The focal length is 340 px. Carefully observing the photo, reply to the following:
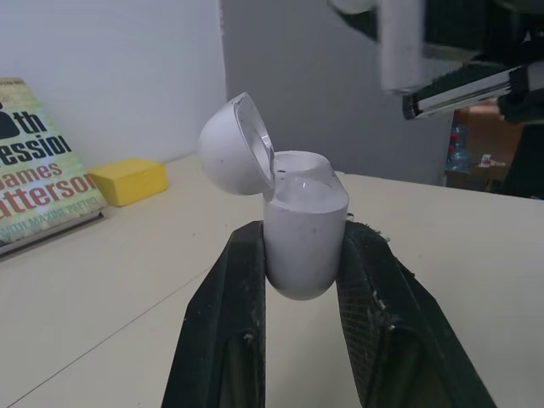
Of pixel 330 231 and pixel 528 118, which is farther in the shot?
pixel 528 118

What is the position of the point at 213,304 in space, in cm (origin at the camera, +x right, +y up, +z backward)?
(-1.2, -2.0, -6.5)

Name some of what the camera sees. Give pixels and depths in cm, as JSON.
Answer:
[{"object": "case", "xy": [303, 220], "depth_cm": 7.5}]

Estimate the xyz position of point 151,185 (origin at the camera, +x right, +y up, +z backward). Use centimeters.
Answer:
(-20.8, 3.2, -56.7)

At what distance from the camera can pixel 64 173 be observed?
47.4cm

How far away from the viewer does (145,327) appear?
0.280 m

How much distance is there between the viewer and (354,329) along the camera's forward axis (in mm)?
73

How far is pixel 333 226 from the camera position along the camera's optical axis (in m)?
0.078

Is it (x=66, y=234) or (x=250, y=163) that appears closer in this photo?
(x=250, y=163)

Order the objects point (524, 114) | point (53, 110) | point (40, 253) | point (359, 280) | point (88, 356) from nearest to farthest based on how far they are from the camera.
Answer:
point (359, 280) → point (524, 114) → point (88, 356) → point (40, 253) → point (53, 110)

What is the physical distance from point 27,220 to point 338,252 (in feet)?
1.539

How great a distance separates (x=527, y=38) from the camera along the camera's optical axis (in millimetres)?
95

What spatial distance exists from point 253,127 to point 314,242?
3.1cm

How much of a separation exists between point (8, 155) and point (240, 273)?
513 millimetres

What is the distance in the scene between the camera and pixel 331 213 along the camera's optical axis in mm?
76

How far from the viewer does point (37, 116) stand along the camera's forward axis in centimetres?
48.8

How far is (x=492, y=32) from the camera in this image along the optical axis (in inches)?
3.66

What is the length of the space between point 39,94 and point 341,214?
0.614 meters
